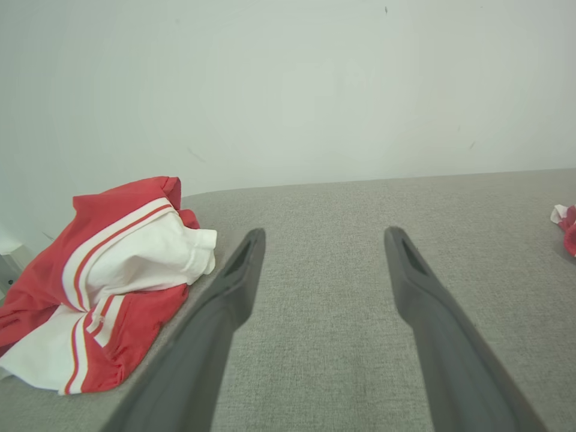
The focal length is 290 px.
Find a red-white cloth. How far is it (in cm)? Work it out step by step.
Position in the image: (95, 296)
Edge pixels: (36, 257), (149, 346)
Size in pixels = √((149 - 36)² + (346 - 257)²) = 144 px
Real size ≈ 11.6 cm
Depth = focal length · real size / size in pixels = 290 · 11.6 / 144 = 23.4 cm
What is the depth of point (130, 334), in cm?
22.2
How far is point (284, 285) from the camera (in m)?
0.27
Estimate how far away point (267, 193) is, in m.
0.46
